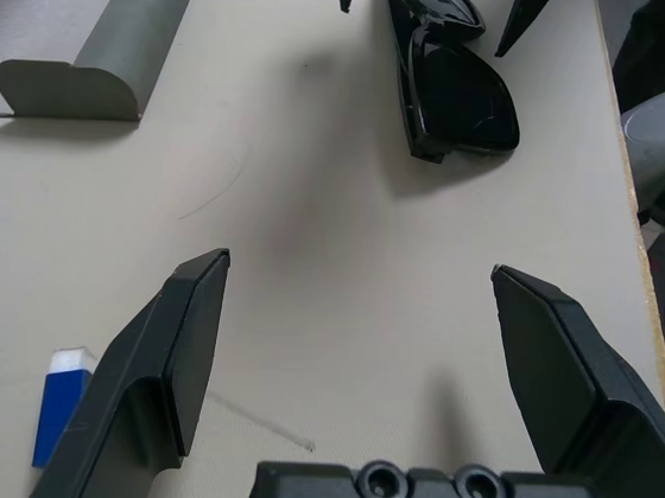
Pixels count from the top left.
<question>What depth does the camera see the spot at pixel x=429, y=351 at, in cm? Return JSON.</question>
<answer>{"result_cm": 14.3}</answer>
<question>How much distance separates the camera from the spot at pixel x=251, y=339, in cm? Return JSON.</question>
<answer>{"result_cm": 14.6}</answer>
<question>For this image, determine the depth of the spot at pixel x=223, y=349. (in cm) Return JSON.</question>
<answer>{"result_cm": 14.4}</answer>
